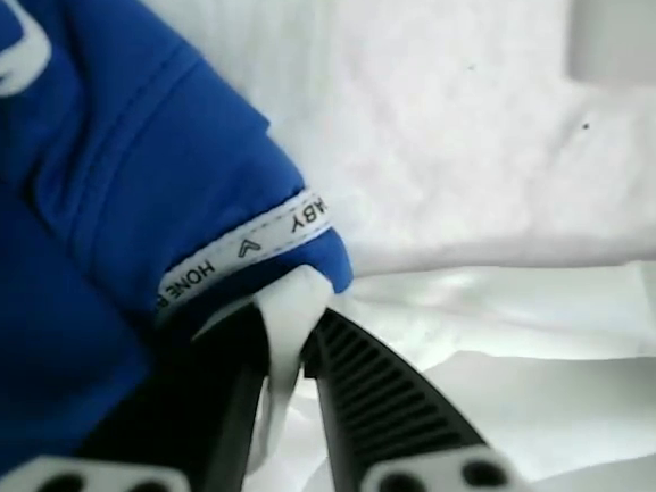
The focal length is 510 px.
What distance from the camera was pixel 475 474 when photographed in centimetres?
7.9

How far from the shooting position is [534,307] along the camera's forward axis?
0.470 feet

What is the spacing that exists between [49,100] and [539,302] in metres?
0.127

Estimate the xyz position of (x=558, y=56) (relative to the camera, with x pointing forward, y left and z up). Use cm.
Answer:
(11.1, -4.9, 4.1)

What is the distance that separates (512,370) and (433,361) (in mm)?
29

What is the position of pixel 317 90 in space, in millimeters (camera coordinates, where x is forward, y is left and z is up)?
(111, 2, 34)

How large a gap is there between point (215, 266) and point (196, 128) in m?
0.029

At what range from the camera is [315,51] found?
0.107 meters

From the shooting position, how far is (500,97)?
115mm

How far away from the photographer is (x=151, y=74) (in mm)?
92

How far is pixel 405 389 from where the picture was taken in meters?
0.100

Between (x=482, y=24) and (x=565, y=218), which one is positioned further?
(x=565, y=218)

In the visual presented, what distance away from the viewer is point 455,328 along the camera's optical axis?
0.142 metres

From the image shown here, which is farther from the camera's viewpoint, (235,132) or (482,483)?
(235,132)

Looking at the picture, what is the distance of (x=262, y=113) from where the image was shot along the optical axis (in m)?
0.113

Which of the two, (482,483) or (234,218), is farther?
(234,218)

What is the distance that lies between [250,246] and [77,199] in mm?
35
